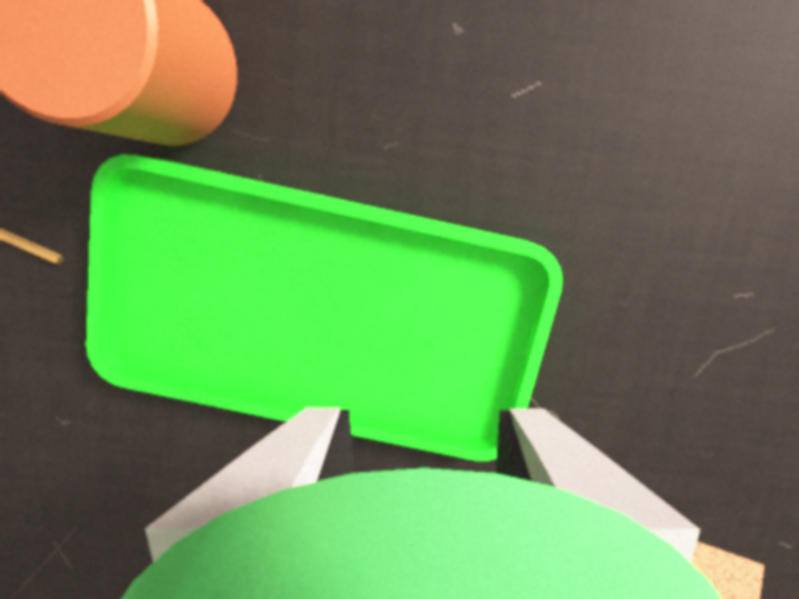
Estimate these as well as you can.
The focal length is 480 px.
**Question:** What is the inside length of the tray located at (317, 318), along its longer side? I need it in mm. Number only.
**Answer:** 145

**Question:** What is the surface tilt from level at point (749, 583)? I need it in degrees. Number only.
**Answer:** 28

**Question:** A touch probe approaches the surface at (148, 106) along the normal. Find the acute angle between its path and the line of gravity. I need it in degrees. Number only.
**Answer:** 90

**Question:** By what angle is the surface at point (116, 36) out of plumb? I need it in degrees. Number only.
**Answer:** 90

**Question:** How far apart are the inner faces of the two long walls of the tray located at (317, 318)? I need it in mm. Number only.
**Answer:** 71

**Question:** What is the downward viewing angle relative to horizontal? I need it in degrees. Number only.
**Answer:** 77

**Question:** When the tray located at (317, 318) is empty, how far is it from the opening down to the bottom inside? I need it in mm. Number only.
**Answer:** 8

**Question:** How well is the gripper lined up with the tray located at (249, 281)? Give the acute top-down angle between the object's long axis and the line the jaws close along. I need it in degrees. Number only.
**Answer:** 12

